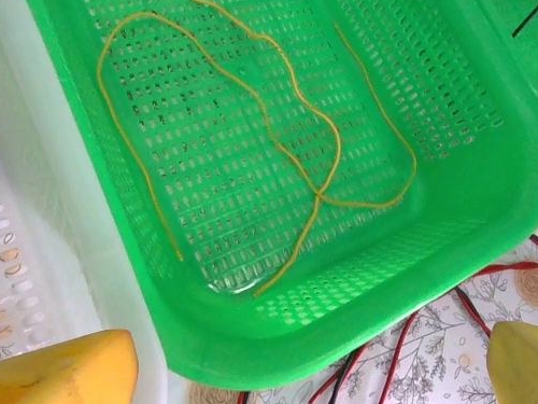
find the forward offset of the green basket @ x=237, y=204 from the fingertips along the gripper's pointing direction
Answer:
18.1 cm
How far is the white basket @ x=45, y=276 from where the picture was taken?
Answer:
23.1 cm
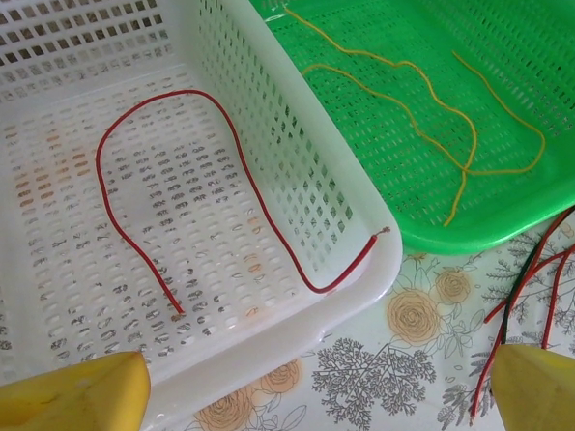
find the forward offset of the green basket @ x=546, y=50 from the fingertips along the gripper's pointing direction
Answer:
29.6 cm
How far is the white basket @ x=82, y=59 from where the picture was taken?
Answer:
33.9 cm
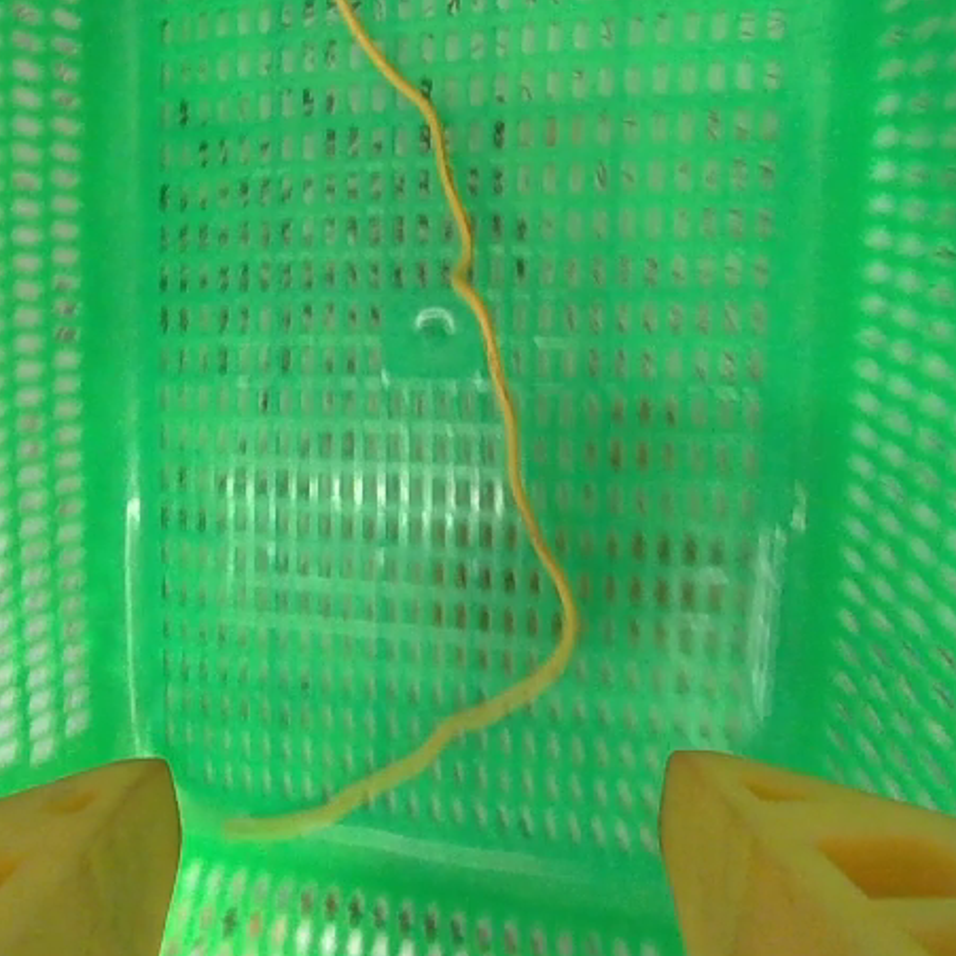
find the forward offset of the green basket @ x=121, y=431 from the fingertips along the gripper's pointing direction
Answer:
16.5 cm
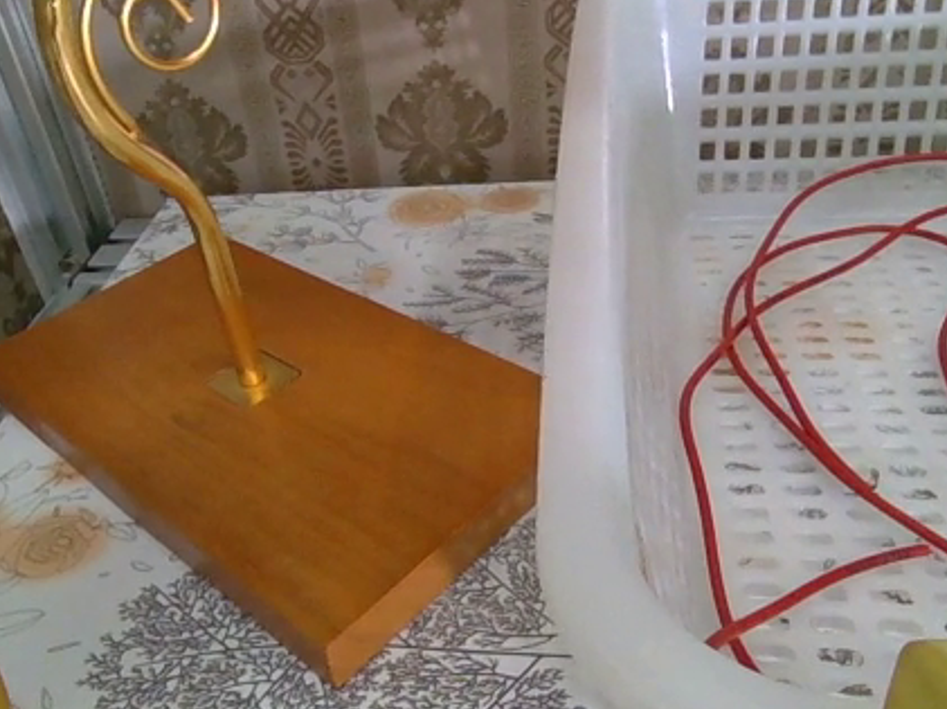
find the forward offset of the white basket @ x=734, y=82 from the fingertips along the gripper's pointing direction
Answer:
30.8 cm
